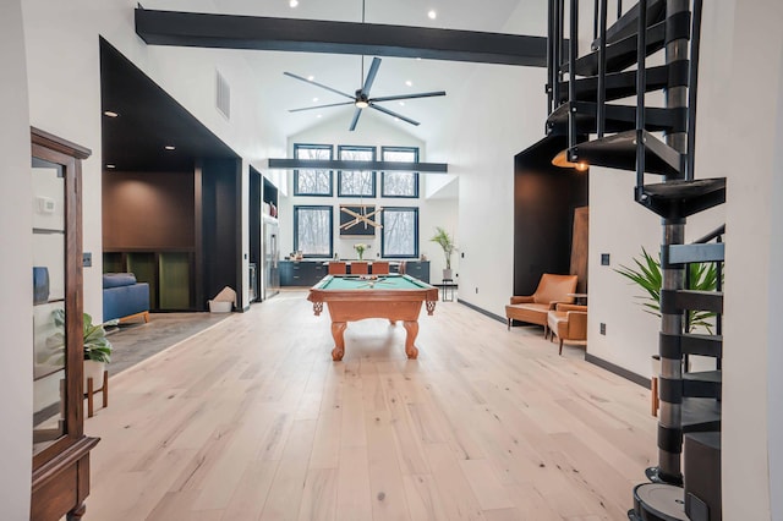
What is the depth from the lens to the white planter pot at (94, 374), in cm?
275.2
